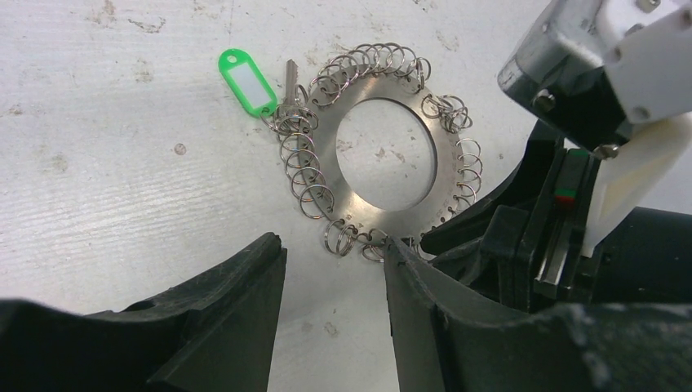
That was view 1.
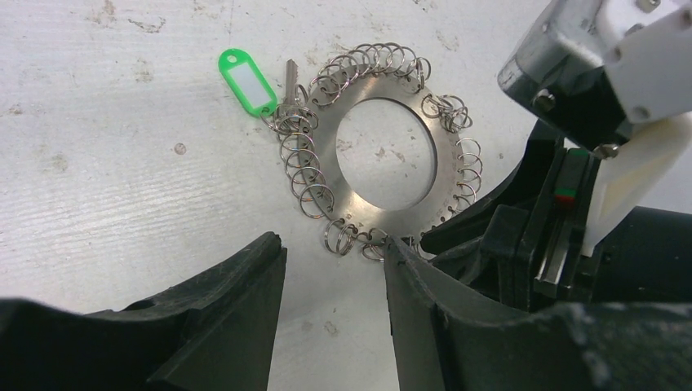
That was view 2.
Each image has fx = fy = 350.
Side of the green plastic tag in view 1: left.
